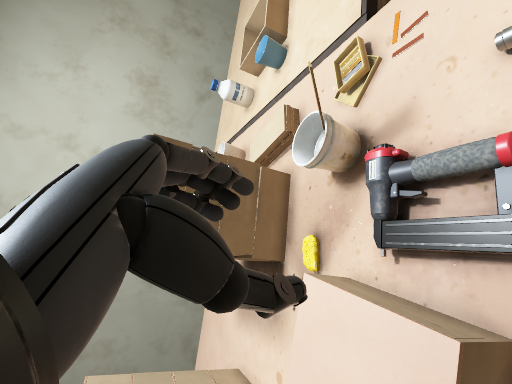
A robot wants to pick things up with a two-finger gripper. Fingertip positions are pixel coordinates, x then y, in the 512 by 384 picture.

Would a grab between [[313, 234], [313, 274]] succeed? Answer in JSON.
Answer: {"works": true}

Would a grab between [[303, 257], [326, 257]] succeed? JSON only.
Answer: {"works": true}

